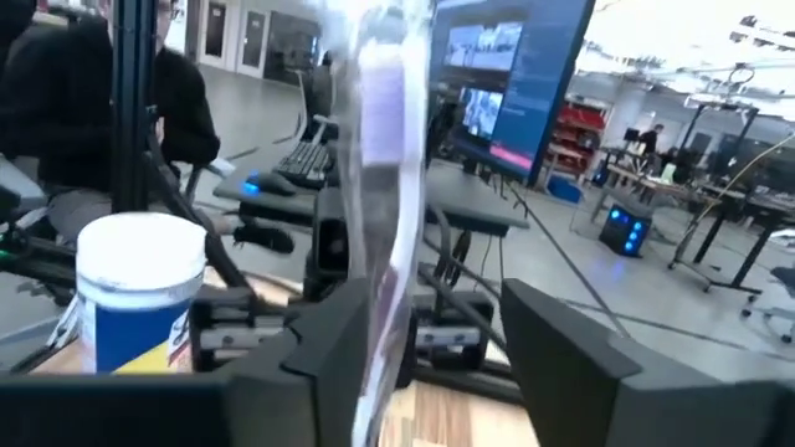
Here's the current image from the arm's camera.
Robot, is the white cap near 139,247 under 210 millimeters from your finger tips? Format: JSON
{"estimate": false}
